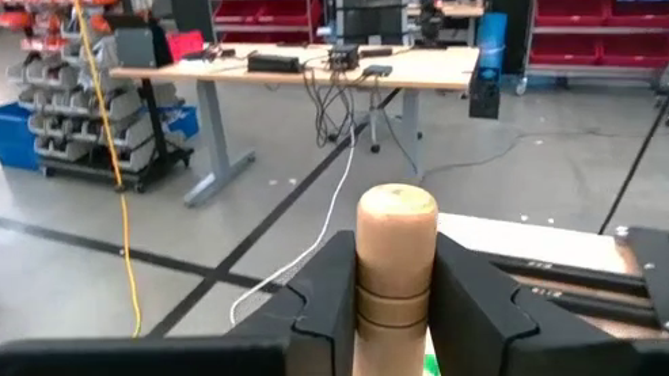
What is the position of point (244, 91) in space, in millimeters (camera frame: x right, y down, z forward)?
(-919, -995, 4547)

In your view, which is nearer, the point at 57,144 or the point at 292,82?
the point at 292,82

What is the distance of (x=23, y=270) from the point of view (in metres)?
2.132

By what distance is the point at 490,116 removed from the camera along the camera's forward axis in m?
1.912

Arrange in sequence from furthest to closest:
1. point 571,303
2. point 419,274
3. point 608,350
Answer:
point 571,303, point 419,274, point 608,350

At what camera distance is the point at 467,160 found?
2.908 m

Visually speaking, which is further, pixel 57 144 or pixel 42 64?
pixel 57 144

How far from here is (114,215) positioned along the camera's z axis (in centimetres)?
254.7

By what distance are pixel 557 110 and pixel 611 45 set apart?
2.964 feet

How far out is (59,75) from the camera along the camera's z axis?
2.581m

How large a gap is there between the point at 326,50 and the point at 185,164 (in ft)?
4.723

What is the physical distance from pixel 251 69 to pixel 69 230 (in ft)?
4.430

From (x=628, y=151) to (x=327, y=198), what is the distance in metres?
2.089

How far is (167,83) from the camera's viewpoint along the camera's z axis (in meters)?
2.921

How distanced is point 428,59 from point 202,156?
181.5 centimetres

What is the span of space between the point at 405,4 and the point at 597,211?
1.726m

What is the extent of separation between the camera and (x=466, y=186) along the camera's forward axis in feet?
8.557

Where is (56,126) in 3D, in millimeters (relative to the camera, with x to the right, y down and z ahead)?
(-1750, -386, 2806)

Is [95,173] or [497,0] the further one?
[497,0]

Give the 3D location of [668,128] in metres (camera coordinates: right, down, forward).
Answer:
(2.517, -0.450, 3.178)

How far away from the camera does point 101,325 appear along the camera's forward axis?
1.784m

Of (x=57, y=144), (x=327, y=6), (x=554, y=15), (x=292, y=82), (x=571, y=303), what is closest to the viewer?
(x=571, y=303)

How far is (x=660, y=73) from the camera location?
12.252 ft
